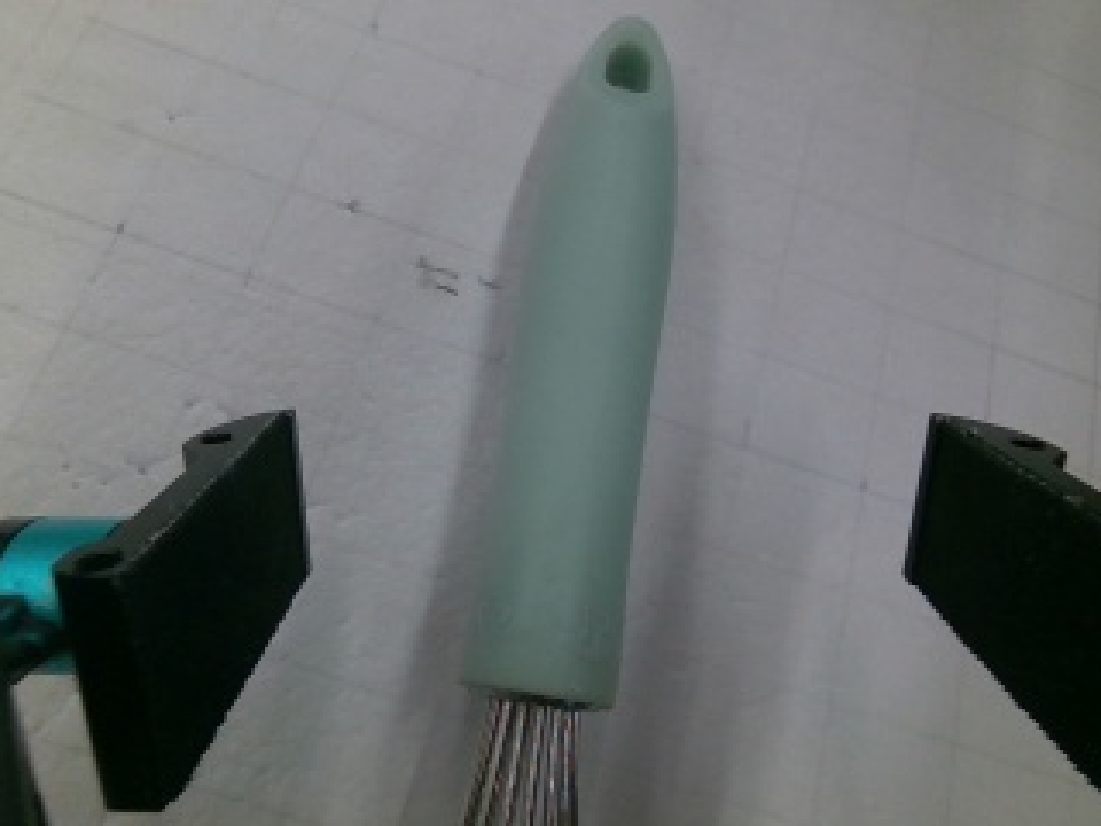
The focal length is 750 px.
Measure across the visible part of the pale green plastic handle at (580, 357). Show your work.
True size ≈ 2.1 cm
Edge pixels: (515, 347), (651, 368)
Size in the image = √((651 - 515)² + (368 - 347)²) = 138 px
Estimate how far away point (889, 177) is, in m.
0.162
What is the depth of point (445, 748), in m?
0.114
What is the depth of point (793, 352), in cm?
14.5
